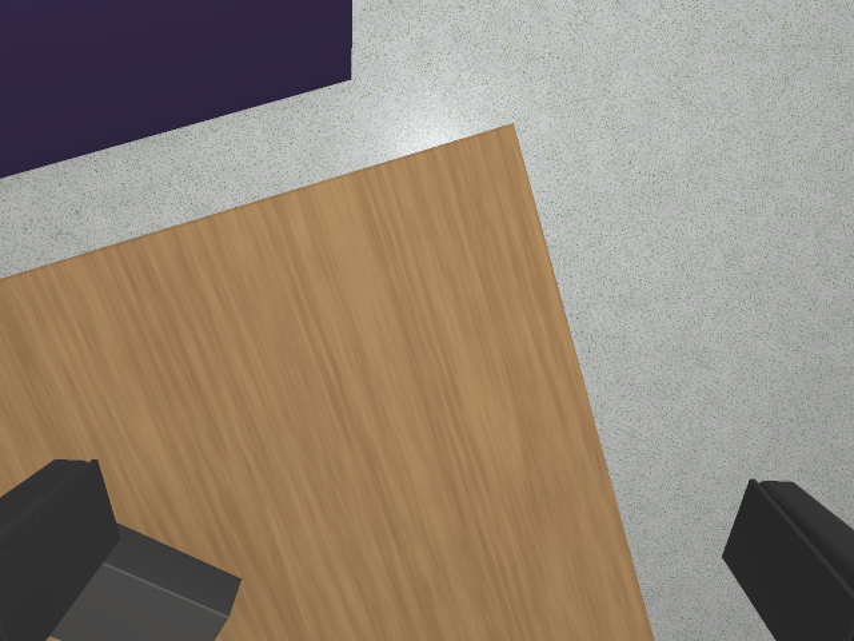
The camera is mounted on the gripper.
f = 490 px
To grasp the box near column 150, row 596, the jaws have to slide left.
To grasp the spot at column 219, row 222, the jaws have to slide left.
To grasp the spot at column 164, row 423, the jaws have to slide left.
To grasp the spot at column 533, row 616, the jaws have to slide right.
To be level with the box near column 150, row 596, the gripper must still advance 0.117 metres.
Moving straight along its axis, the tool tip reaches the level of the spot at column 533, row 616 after 0.169 metres.
